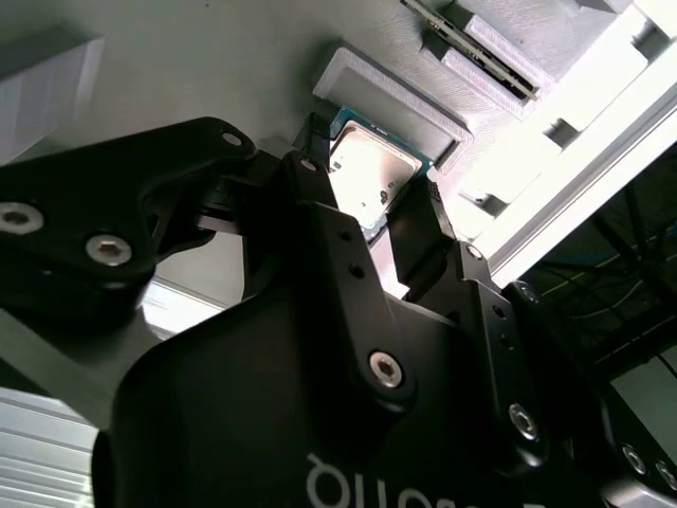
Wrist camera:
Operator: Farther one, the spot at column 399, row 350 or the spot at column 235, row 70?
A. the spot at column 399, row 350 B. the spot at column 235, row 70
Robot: B.
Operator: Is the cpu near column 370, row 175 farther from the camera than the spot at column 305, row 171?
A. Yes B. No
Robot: A.
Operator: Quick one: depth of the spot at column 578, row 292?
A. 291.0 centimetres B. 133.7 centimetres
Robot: B.
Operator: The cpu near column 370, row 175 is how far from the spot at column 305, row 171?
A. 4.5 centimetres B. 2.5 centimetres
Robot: A.
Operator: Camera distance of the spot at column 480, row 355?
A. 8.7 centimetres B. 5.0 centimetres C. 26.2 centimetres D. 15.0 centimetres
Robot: A.
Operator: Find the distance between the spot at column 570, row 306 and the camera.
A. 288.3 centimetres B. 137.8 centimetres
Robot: B.
